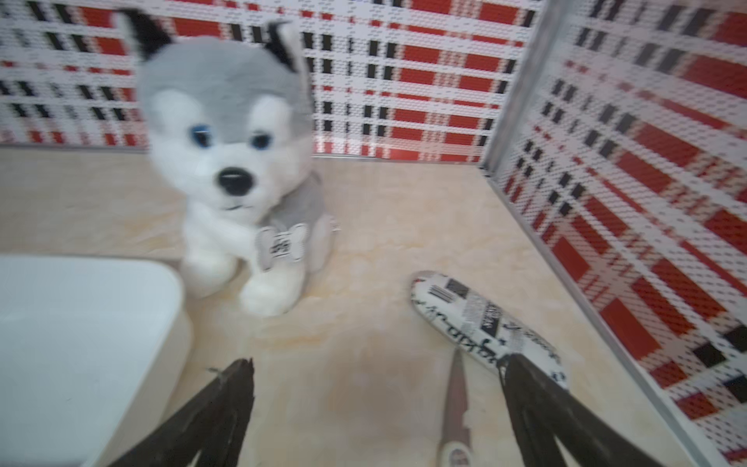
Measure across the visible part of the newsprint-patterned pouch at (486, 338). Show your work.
Physical size ≈ 5.5 cm
Edges: (473, 357), (505, 312)
Size in the image = √((505 - 473)² + (357 - 312)²) = 55 px
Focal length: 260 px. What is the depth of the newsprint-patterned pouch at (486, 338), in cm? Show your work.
Depth = focal length · physical size / size in the image = 260 · 5.5 / 55 = 26.0 cm
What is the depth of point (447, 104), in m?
0.527
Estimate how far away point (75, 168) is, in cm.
40.4
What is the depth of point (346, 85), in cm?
49.0
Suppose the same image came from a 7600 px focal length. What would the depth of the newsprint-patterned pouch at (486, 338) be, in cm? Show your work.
Depth = focal length · physical size / size in the image = 7600 · 5.5 / 55 = 760.0 cm
